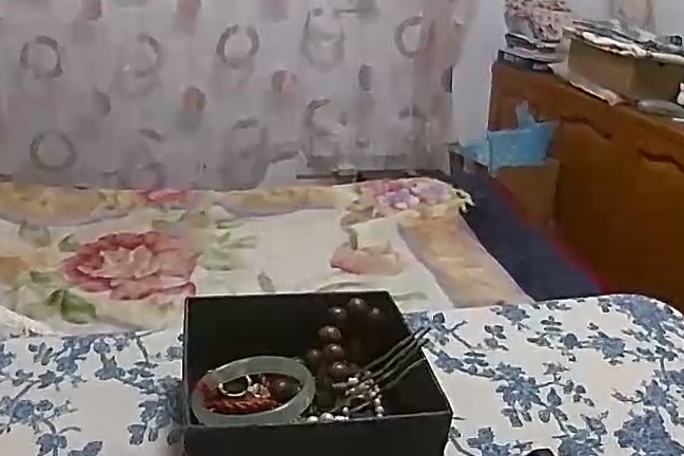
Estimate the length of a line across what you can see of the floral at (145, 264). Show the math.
Actual span ≈ 25.3 cm
Edge pixels: (62, 269), (196, 261)
Apparent span = √((196 − 62)² + (269 − 261)²) = 134 px
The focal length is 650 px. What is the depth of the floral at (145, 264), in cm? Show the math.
Depth = focal length × actual span / apparent span = 650 × 25.3 / 134 = 122.7 cm
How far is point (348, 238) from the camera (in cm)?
131.0
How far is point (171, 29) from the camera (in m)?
1.997
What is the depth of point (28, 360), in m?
0.430
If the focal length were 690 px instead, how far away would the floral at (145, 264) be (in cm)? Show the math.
Depth = focal length × actual span / apparent span = 690 × 25.3 / 134 = 130.3 cm
